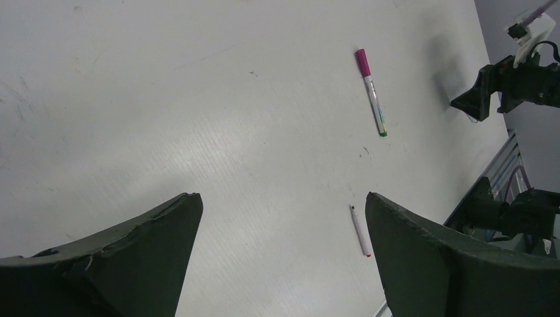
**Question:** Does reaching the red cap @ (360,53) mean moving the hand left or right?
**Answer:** Right.

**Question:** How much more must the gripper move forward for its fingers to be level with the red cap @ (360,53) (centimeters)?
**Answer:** 31.9 centimeters.

